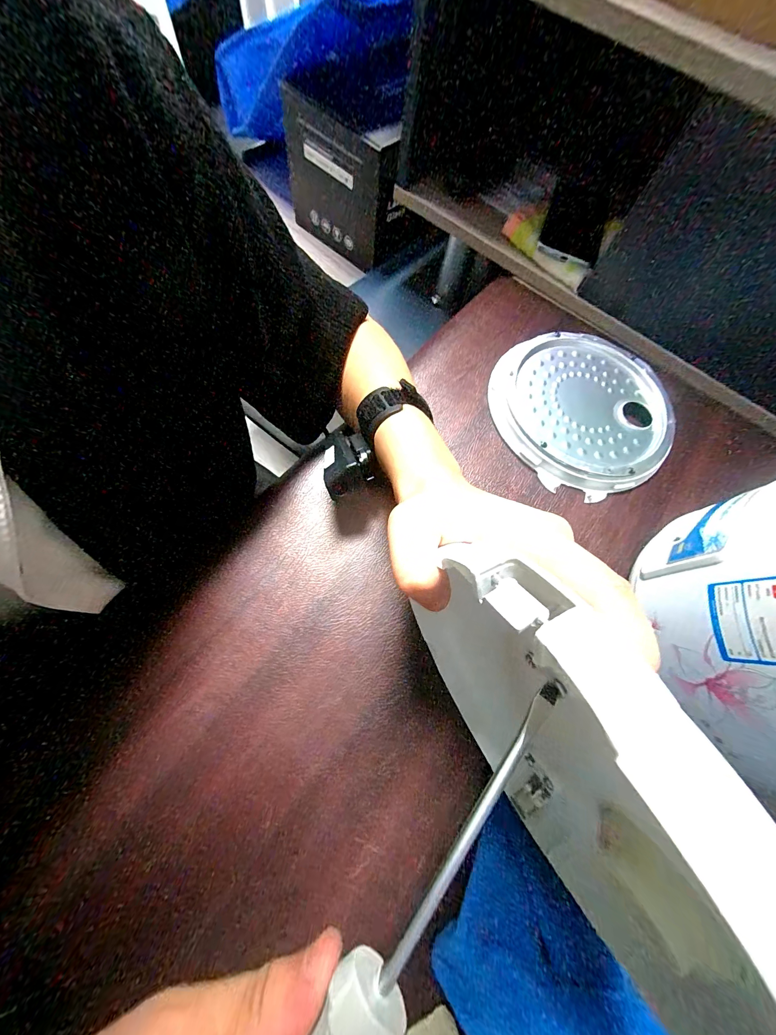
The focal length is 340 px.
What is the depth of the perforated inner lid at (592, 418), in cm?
35.7
